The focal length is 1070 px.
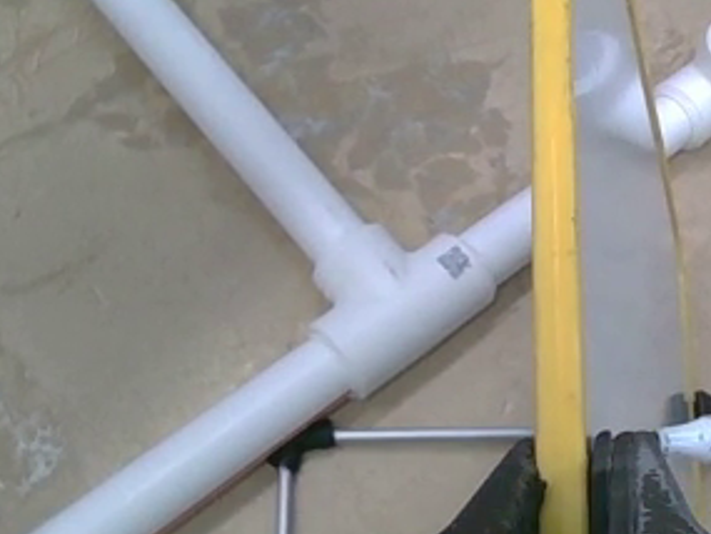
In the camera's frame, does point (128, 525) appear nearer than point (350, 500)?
Yes

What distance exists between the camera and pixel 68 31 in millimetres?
481

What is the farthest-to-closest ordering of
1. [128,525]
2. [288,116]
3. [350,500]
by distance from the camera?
[288,116]
[350,500]
[128,525]

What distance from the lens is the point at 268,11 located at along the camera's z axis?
494mm

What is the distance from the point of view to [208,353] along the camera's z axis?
1.393 ft

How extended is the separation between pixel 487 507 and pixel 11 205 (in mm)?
359

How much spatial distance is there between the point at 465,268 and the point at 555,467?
286 mm

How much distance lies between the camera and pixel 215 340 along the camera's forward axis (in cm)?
42.7

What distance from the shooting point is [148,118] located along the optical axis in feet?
1.526

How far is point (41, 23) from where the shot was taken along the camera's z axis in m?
0.482

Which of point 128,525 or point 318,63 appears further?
point 318,63

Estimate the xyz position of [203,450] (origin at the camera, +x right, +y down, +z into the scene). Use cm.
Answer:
(-4.8, 6.2, 38.7)

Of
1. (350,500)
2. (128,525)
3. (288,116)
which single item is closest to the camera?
(128,525)

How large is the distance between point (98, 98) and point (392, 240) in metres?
0.134

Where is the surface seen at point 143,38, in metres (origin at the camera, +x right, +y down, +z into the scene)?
(-0.079, -0.089, 0.455)

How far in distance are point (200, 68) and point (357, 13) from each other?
87mm

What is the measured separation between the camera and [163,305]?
0.431 metres

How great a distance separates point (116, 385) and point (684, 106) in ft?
0.834

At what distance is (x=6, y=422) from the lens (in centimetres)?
41.0

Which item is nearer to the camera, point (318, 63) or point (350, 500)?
point (350, 500)

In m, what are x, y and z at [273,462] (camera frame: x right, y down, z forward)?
(-0.027, 0.070, 0.406)

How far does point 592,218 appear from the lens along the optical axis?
0.156 meters

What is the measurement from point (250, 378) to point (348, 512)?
0.060 metres
